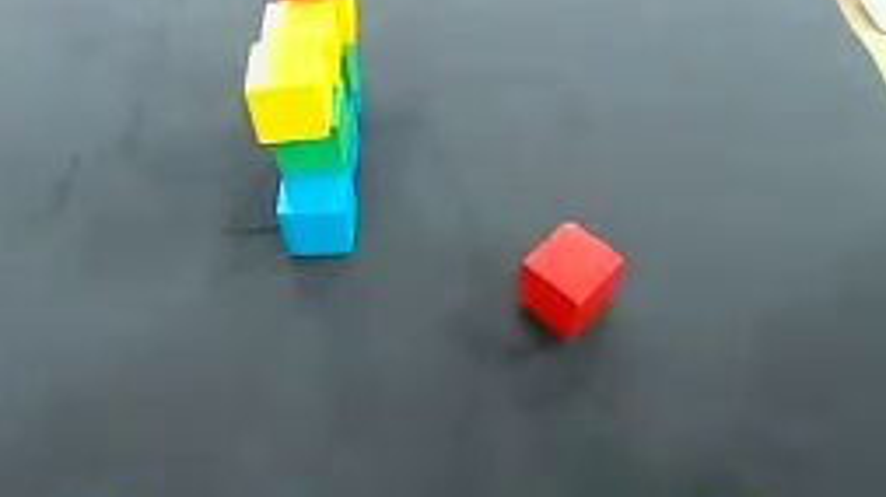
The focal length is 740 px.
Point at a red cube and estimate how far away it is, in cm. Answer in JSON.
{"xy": [572, 278], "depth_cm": 29.1}
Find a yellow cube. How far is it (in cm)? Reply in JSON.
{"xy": [292, 85], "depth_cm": 27.8}
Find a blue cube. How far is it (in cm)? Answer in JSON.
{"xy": [313, 201], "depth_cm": 31.8}
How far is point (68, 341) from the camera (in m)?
0.315
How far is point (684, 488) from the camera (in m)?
0.264
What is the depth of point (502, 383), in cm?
29.6
